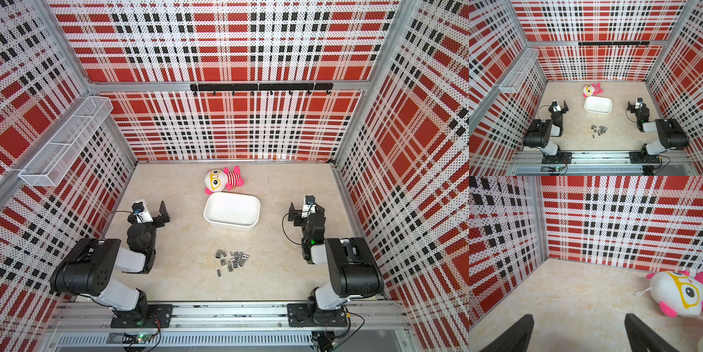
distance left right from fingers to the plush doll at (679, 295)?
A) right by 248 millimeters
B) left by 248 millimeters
A) right by 248 millimeters
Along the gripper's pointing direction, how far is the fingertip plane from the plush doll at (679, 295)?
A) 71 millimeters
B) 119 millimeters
B) 119 millimeters
